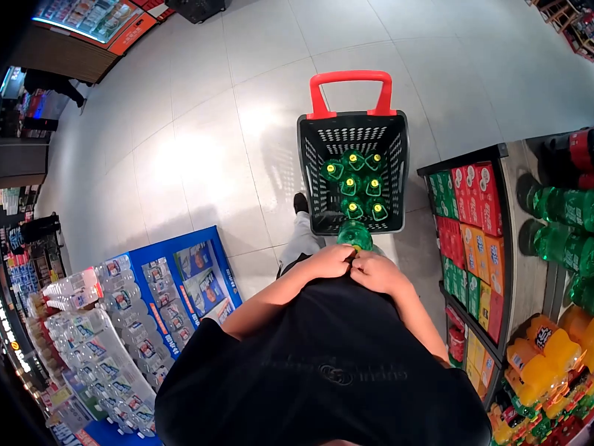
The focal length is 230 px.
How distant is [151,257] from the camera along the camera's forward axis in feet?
3.106

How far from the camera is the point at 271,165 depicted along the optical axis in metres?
1.418

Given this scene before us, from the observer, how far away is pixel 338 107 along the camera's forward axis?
3.971 ft

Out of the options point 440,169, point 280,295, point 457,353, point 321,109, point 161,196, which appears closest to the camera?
point 280,295

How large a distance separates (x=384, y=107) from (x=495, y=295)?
0.811 meters

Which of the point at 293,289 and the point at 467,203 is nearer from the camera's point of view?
the point at 293,289

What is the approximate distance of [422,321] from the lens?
36.3cm

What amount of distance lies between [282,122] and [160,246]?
3.444ft

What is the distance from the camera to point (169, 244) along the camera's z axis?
1097 mm

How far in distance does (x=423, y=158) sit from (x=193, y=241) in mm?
1527

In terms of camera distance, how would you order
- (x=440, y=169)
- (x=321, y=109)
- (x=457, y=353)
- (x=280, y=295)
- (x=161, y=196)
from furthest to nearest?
(x=161, y=196) > (x=457, y=353) > (x=440, y=169) > (x=321, y=109) > (x=280, y=295)

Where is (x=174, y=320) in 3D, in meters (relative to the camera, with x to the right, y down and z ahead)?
(-0.625, 0.484, 0.948)

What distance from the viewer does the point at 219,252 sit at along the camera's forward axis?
4.964 ft

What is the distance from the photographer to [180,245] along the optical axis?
3.903ft

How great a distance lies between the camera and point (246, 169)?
1.450 meters

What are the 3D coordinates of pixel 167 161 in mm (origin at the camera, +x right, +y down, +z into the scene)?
(-1079, -497, 1602)

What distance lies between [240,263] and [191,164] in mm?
813

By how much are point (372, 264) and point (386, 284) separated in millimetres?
51

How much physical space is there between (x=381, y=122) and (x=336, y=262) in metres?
0.567

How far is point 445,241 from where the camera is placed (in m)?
1.017

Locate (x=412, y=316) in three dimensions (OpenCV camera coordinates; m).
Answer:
(0.217, 0.181, 0.367)

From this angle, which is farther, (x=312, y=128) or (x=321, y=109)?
(x=312, y=128)

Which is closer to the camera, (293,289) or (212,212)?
(293,289)
